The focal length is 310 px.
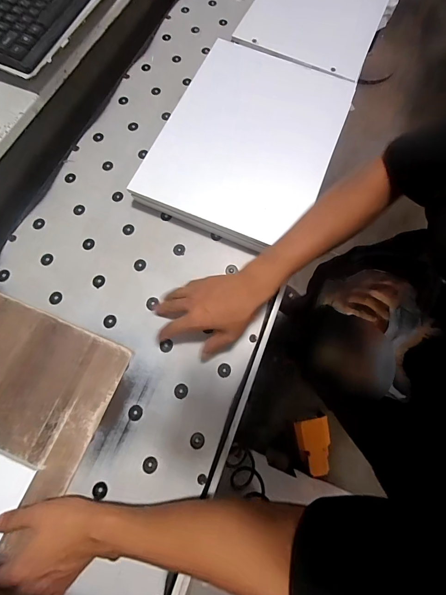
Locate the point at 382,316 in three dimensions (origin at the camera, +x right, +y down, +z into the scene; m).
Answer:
(0.165, 0.015, 0.318)

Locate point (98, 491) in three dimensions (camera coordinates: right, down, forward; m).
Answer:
(-0.164, 0.249, 0.515)

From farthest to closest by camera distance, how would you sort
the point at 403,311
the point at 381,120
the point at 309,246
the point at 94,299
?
1. the point at 381,120
2. the point at 94,299
3. the point at 309,246
4. the point at 403,311

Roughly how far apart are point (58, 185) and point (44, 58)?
21.2cm

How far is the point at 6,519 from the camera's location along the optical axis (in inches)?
19.28

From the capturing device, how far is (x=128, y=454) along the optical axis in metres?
0.518

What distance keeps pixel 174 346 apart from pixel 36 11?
0.573 metres

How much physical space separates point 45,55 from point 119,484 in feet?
2.097

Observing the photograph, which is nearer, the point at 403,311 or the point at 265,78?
the point at 403,311

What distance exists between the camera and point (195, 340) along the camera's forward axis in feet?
1.747

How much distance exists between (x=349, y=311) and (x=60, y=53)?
586 mm

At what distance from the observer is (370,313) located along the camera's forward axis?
0.338m

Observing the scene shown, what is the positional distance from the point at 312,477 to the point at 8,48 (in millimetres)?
1514

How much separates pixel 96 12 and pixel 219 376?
0.659 metres

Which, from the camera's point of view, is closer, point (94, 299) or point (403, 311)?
point (403, 311)

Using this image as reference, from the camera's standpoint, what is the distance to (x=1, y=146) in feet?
1.515

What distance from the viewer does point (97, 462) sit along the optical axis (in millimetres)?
517

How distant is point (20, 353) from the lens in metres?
0.531

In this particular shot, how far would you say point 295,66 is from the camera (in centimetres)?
53.4

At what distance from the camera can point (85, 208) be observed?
0.565 metres

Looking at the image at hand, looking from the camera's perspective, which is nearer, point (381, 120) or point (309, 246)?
point (309, 246)

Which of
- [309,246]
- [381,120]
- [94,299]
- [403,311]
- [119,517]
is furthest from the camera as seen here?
[381,120]

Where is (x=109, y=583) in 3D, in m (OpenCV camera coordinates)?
(-0.137, 0.346, 0.507)
